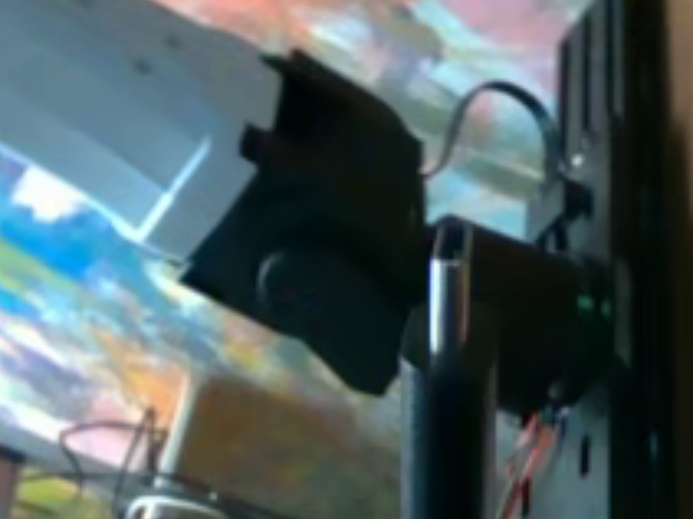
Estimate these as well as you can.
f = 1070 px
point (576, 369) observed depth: 0.367 meters.
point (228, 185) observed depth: 0.320 meters.
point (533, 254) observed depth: 0.384 meters.
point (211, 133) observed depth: 0.317 meters.
